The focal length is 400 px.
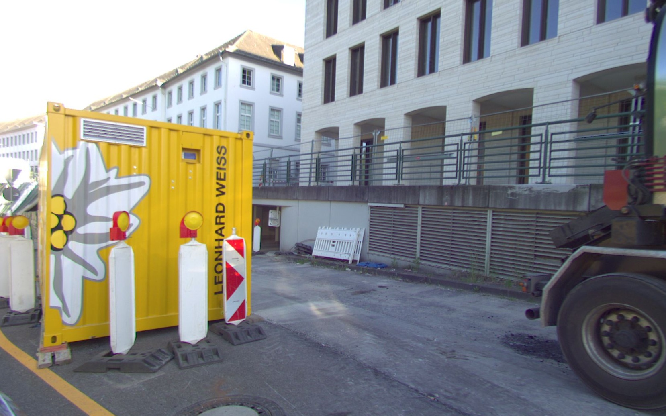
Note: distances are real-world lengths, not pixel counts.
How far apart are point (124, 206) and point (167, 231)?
57 centimetres

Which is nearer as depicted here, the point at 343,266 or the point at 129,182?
the point at 129,182

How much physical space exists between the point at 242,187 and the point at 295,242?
32.4 ft

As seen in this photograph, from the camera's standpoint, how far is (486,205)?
8.85 m

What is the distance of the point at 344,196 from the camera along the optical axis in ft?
42.2

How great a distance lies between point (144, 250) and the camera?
4785mm

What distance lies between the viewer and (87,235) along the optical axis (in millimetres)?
4498

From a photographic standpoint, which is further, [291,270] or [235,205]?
[291,270]

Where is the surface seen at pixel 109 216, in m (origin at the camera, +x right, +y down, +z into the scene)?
(-2.59, 0.10, 4.60)

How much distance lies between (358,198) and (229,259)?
7.79 m

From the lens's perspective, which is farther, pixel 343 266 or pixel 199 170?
pixel 343 266

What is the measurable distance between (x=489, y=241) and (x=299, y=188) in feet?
25.9

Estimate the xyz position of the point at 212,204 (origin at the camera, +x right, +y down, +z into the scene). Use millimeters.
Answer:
(-1609, -39, 5355)

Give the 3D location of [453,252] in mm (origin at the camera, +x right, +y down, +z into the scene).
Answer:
(2905, 1049, 9646)

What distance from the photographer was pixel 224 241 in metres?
5.36

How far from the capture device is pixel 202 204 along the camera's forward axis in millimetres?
5275

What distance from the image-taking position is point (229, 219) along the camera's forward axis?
5.42 meters

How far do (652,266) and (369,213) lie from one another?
8723 millimetres

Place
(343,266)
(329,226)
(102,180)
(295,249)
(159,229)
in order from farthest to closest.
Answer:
(295,249) → (329,226) → (343,266) → (159,229) → (102,180)

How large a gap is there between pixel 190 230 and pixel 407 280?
613 cm

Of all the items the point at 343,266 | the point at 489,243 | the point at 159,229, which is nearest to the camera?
the point at 159,229

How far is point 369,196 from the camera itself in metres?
12.0

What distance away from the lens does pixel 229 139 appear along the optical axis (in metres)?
5.49
